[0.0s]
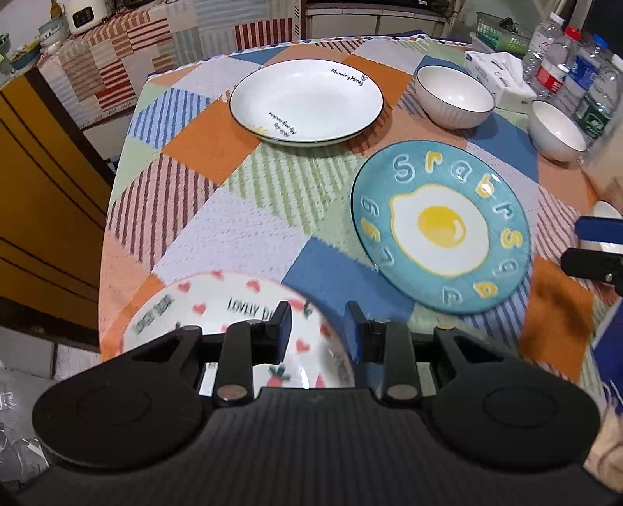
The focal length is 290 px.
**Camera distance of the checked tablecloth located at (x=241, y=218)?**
29.6 centimetres

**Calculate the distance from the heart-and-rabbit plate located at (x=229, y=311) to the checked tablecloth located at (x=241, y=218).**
10.2 centimetres

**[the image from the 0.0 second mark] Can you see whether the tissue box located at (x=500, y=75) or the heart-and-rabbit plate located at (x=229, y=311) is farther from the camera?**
the tissue box

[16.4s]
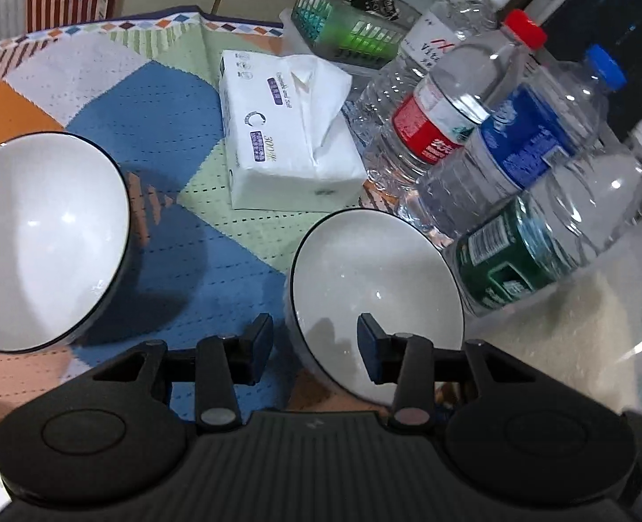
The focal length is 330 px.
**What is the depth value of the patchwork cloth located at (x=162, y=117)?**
23.4 centimetres

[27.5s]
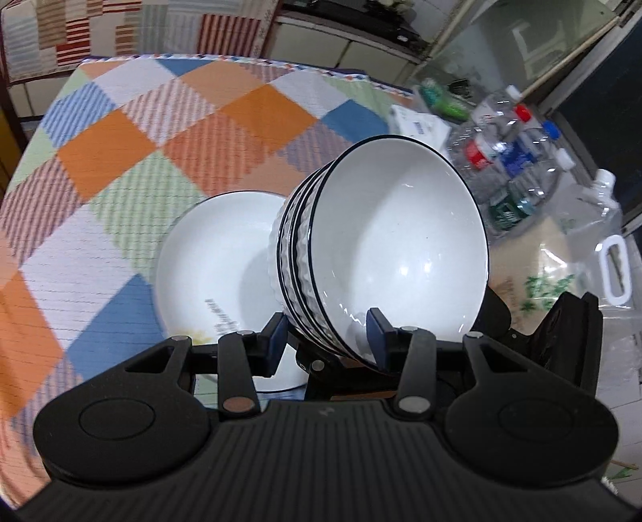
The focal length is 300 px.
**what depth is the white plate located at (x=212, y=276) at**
28.2 centimetres

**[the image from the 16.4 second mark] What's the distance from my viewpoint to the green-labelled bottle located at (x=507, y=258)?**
18.0 centimetres

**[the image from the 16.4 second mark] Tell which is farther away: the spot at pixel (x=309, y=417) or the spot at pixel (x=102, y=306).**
the spot at pixel (x=102, y=306)

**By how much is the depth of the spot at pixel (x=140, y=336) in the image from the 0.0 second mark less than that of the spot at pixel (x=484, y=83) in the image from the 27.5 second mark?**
59.0 centimetres

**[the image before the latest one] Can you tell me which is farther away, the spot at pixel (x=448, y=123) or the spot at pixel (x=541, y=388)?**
the spot at pixel (x=448, y=123)

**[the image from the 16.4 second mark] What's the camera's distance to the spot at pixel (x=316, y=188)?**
22.9 centimetres

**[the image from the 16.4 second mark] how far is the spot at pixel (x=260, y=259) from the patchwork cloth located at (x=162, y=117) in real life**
14.9 centimetres

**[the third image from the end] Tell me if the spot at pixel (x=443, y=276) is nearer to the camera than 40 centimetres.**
yep

